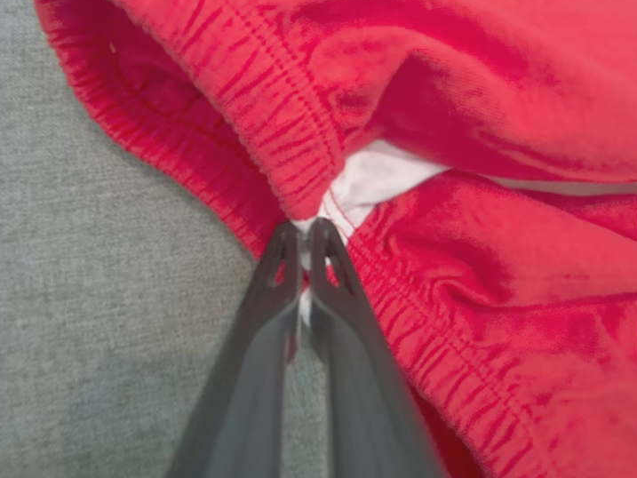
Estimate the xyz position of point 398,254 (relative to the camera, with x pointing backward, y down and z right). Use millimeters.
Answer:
(-123, 4, 22)

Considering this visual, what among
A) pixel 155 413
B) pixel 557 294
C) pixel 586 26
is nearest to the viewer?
pixel 155 413

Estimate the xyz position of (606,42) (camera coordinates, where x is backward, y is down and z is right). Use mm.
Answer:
(-148, -68, 100)

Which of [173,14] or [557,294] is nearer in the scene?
[173,14]

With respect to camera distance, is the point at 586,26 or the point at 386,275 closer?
the point at 386,275

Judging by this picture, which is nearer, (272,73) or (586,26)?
(272,73)

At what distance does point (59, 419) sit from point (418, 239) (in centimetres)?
10.1

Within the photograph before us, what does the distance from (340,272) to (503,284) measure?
0.187 feet

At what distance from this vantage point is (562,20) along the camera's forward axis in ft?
0.477

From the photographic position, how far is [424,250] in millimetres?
124

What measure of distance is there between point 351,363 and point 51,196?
8.9 cm

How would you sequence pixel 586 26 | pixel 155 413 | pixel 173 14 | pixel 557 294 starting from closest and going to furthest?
pixel 173 14, pixel 155 413, pixel 557 294, pixel 586 26

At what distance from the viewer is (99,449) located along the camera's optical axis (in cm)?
10.0

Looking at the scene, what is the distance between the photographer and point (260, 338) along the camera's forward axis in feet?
0.239

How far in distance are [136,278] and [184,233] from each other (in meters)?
0.017

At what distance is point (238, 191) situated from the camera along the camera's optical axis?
4.55 inches

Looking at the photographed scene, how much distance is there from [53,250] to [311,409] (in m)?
0.078

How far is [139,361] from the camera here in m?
0.105

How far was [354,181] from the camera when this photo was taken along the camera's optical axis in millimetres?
117

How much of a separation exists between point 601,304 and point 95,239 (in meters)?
0.148

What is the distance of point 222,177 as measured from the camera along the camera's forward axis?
116 millimetres

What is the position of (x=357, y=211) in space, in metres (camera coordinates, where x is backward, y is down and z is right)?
(-0.120, -0.008, 0.011)

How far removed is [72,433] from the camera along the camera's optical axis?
9.9 centimetres
